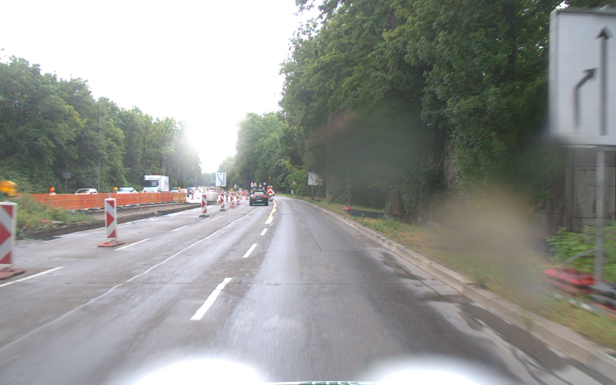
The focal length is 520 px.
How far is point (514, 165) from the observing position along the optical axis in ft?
45.4

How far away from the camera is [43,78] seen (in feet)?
186

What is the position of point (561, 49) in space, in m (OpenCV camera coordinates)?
(2.99, -1.60, 6.23)

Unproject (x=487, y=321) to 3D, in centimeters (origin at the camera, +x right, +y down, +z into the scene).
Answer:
(211, 152, 627)

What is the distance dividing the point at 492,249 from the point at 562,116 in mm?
7994

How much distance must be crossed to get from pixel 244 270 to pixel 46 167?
52538 mm

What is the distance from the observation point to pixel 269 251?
519 inches

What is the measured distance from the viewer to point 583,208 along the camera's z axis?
52.9 feet

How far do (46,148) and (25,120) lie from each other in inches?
170

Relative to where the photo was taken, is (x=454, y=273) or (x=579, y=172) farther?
(x=579, y=172)

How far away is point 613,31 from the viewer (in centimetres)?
629

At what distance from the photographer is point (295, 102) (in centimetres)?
6003

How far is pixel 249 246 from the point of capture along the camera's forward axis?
14.3 m

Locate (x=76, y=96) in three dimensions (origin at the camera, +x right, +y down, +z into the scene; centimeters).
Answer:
(-2846, -1068, 6224)

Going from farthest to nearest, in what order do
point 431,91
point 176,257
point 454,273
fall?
point 431,91 > point 176,257 > point 454,273

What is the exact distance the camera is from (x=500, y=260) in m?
10.4

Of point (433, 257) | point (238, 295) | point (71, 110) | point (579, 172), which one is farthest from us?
point (71, 110)

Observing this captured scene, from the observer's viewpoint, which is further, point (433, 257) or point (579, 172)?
point (579, 172)

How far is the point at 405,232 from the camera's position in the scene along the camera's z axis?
16465mm

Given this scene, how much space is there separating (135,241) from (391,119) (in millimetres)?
11956

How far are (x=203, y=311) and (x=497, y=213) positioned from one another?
1012 centimetres

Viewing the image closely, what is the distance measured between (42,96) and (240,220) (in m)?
39.9

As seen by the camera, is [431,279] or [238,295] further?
[431,279]
